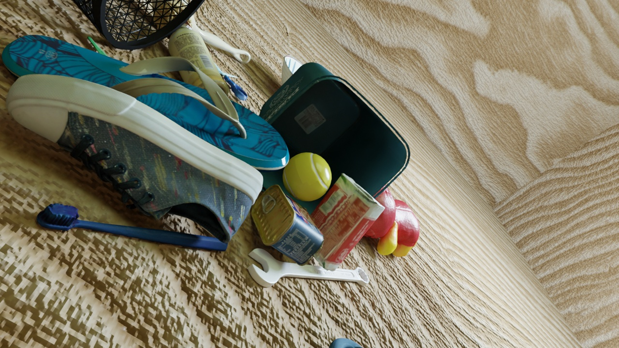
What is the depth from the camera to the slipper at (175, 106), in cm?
46.3
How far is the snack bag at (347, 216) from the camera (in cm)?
60.7
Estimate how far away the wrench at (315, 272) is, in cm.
59.7
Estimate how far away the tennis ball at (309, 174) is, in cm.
59.3
